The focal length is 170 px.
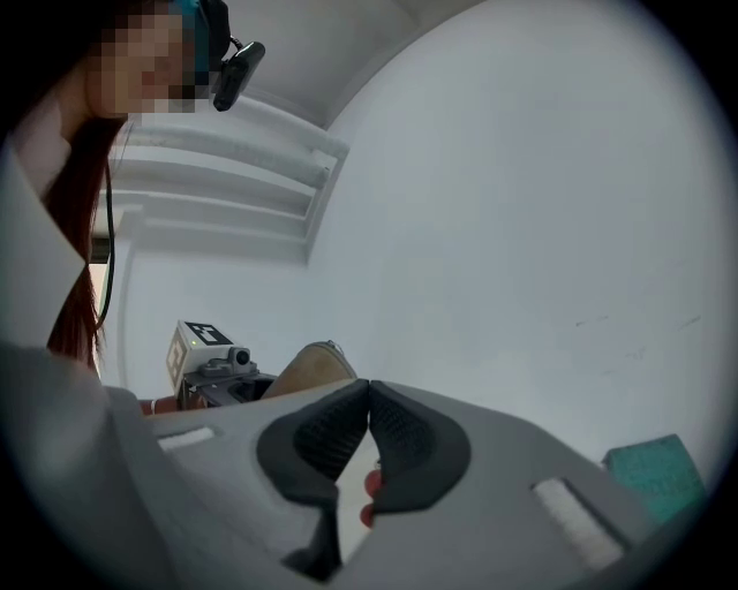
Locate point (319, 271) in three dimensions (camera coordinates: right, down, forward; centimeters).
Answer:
(-27.5, -12.1, 93.5)

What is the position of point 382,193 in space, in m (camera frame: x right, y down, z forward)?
(0.047, -0.380, 0.605)

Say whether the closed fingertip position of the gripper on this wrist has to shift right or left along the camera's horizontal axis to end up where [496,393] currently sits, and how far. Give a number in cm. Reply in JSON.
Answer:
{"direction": "right", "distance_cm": 29.2}

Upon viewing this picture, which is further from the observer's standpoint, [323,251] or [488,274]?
[323,251]

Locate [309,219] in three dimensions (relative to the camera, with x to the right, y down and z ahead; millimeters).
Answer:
(-405, -497, 1086)

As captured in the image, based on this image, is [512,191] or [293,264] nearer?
[512,191]

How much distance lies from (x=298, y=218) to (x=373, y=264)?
0.86 m

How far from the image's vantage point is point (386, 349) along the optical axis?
22.19 inches

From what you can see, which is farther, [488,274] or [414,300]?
[414,300]

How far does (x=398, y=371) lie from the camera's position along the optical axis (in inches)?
20.57

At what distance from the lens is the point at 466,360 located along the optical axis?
1.225ft

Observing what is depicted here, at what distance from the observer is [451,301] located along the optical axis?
414mm

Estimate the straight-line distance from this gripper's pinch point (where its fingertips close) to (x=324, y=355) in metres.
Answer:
0.06

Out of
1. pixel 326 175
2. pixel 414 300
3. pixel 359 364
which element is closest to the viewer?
pixel 414 300

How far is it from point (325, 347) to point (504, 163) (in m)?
0.54

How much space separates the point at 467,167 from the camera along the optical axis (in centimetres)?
37.2

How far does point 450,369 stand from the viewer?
0.40 m

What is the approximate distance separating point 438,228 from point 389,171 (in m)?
0.34

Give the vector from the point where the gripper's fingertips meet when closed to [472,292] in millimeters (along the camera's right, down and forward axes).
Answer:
(248, -56, 270)

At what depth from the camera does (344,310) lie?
750 millimetres

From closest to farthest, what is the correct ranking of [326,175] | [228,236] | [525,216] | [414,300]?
[525,216], [414,300], [228,236], [326,175]

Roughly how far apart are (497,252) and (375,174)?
0.56m

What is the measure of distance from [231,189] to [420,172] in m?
1.12

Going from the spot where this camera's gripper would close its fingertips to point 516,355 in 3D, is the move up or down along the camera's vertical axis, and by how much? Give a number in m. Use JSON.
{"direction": "down", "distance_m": 0.079}

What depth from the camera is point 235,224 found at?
84.5cm

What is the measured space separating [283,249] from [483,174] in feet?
3.51

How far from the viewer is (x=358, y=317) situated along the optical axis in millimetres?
679
